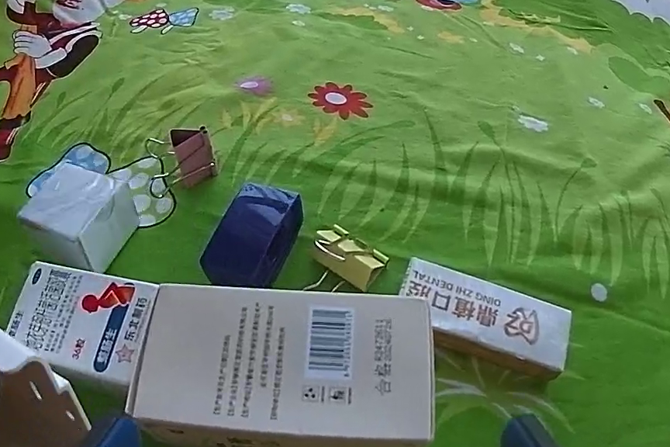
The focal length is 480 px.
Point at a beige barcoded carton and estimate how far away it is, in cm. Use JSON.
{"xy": [324, 376], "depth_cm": 14.8}
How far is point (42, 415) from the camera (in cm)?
13.5
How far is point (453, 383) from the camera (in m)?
0.198
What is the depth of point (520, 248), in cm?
23.1
